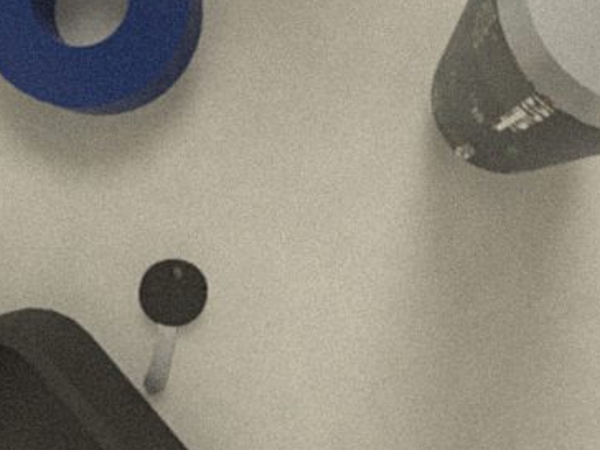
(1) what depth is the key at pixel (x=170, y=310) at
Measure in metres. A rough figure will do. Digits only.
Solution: 0.26
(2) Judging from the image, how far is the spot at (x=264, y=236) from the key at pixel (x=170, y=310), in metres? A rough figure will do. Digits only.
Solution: 0.04
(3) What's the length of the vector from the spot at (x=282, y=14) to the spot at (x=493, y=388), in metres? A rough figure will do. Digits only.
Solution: 0.15
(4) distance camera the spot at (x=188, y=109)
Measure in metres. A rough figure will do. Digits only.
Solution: 0.26
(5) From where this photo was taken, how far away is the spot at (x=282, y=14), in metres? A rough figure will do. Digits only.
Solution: 0.25
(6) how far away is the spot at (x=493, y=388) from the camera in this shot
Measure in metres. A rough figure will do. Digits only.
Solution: 0.25
